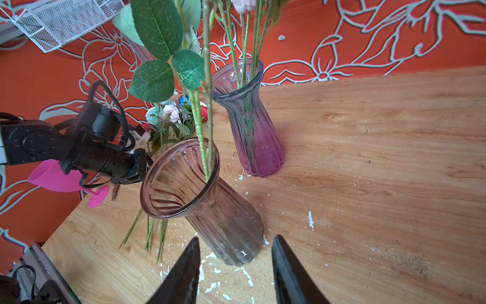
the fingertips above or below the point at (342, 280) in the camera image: above
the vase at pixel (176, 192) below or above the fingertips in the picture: above
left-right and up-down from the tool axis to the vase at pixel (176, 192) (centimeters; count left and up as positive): (8.2, -6.0)
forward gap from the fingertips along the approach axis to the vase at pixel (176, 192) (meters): 0.111
